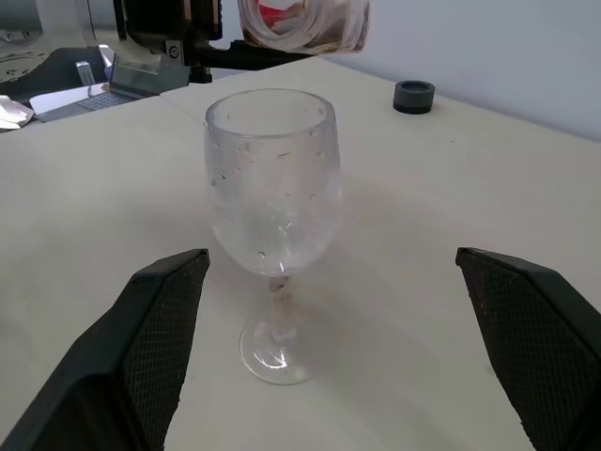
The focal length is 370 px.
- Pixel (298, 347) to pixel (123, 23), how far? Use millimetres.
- Approximately 244mm.
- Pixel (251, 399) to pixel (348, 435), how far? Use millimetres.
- Approximately 68mm.
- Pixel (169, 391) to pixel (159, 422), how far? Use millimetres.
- Approximately 6mm.
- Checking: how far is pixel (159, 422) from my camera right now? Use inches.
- Approximately 2.7in.
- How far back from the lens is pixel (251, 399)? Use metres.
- I'd say 0.251m.
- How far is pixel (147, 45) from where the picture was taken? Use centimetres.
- The camera is 22.1cm from pixel (147, 45).
